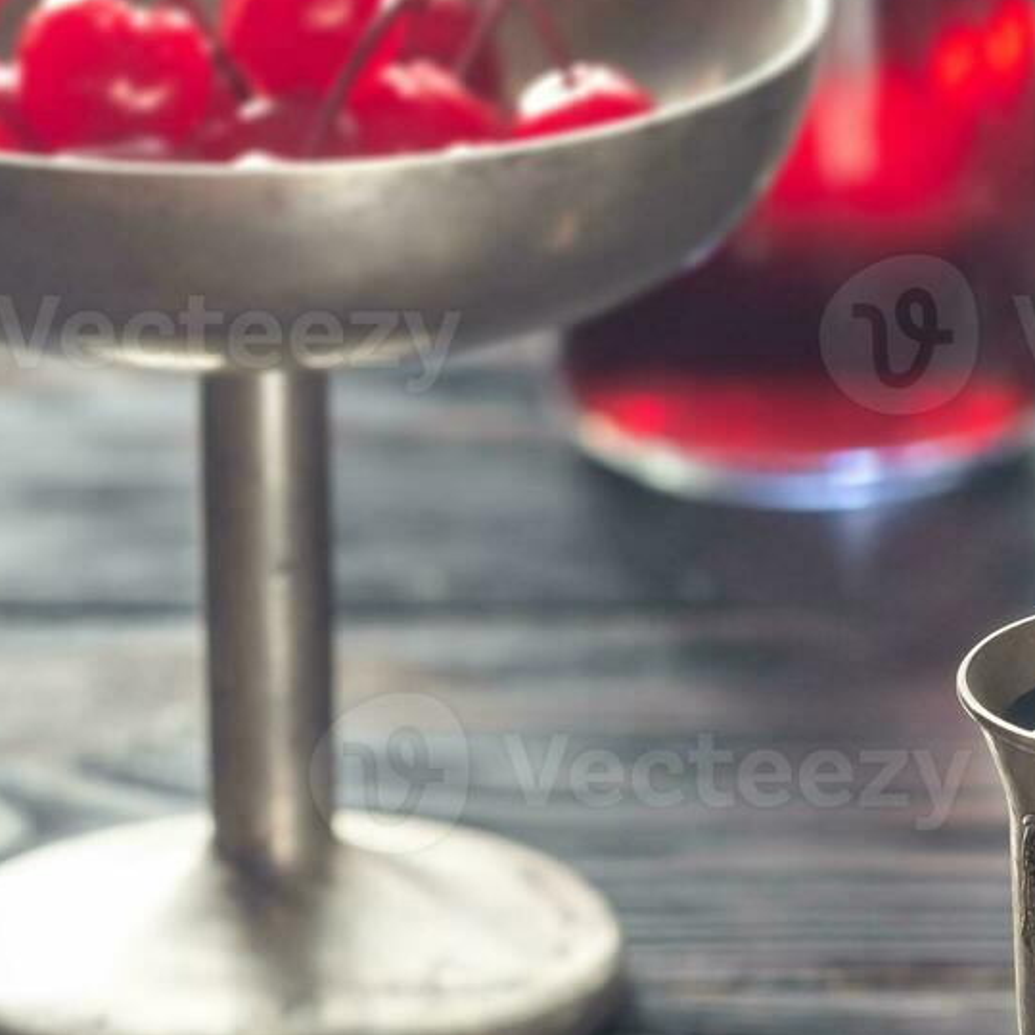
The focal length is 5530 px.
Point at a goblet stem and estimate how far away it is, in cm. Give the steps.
Pixel: (265, 616)
Opposite edges: (265, 372), (271, 876)
Span in pixels = sqrt((271 - 265)^2 + (876 - 372)^2) = 504 px
Real span: about 5.4 cm
Distance = focal length * real span / span in pixels = 5530 * 5.4 / 504 = 59.3 cm
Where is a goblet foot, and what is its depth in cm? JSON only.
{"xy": [271, 972], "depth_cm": 59.3}
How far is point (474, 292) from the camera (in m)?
0.558
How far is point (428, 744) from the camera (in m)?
0.676
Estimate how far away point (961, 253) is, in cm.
74.6
